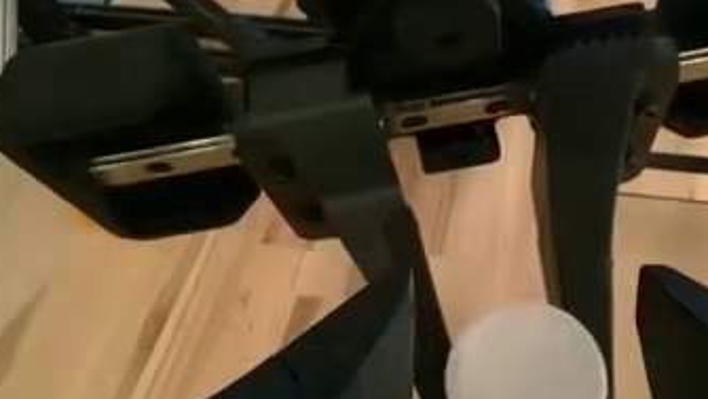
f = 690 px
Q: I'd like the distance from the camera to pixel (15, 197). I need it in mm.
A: 626 millimetres
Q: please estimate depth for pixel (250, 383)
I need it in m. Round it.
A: 0.07 metres
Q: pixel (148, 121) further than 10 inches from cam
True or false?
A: false
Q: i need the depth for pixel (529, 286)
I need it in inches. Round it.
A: 19 inches
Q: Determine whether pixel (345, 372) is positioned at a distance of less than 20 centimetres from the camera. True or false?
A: true
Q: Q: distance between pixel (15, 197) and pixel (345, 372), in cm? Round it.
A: 62 centimetres
